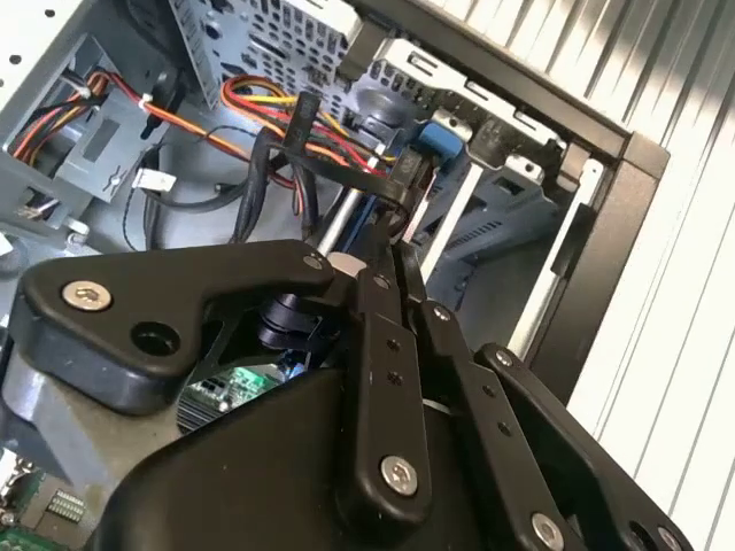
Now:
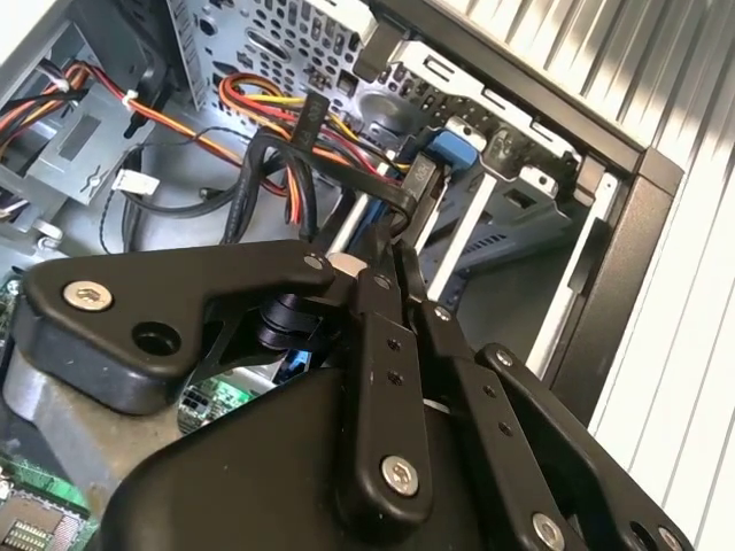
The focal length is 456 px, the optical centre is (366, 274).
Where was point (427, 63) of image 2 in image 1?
[411, 59]
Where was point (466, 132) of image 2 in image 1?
[452, 124]
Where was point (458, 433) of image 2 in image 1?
on the gripper
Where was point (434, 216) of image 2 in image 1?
[424, 205]
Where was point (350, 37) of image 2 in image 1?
[341, 36]
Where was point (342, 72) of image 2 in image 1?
[337, 70]
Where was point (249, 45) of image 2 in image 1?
[251, 47]
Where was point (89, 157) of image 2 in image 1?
[109, 158]
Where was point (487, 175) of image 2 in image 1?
[474, 164]
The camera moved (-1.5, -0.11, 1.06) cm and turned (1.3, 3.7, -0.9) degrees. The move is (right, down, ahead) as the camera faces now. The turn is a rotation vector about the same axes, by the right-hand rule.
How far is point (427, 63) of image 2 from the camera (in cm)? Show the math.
Same point in image 1: (411, 59)
Lens distortion: small
With the camera's turn undone = (411, 59) rotated by (-1.3, -3.7, 0.9) degrees = (384, 73)
Parallax in x = 384 − 427 = -43 px
Pixels from centre = 384 − 366 = 18 px
Depth = (focal length × move right − pixels from centre × move ahead) / parallax = (456 × (-1.5) − 18 × 1.06) / (-43) = (-684 − 19.08) / (-43) = -703.08 / (-43) = 16.4 cm
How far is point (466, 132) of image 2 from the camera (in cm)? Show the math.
Same point in image 1: (452, 124)
Lens distortion: small
With the camera's turn undone = (452, 124) rotated by (-1.3, -3.7, 0.9) degrees = (424, 138)
Parallax in x = 424 − 466 = -42 px
Pixels from centre = 424 − 366 = 58 px
Depth = (focal length × move right − pixels from centre × move ahead) / parallax = (456 × (-1.5) − 58 × 1.06) / (-42) = (-684 − 61.48) / (-42) = -745.48 / (-42) = 17.7 cm
